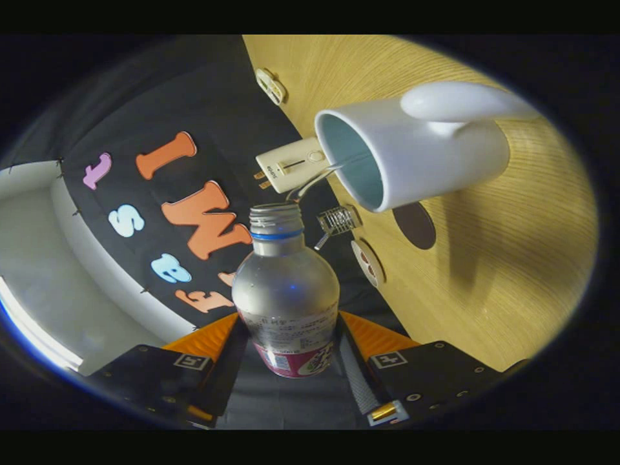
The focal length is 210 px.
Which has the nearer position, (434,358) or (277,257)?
(434,358)

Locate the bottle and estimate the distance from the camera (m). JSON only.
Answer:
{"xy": [287, 297], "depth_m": 0.092}

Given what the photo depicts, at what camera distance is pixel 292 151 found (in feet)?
1.130

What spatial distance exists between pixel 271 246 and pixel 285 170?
28.5cm

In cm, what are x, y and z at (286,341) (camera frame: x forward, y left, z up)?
(9.8, 1.1, -6.7)

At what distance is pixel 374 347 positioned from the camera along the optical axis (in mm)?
83

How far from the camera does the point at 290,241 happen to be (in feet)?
0.330

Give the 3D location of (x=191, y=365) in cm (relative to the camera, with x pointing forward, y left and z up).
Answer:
(5.7, 4.4, -6.0)

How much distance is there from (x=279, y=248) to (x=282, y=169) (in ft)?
0.936

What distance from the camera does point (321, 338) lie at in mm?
106

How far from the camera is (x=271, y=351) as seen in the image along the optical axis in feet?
0.347

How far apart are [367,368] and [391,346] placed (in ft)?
0.074

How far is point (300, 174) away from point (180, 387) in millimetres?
365

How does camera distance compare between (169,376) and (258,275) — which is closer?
(169,376)

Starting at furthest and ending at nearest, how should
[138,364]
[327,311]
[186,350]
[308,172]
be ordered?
[308,172] → [327,311] → [186,350] → [138,364]

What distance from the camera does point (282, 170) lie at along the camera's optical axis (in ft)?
1.148

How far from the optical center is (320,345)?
0.109 meters

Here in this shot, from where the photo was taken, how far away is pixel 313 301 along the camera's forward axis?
3.76 inches
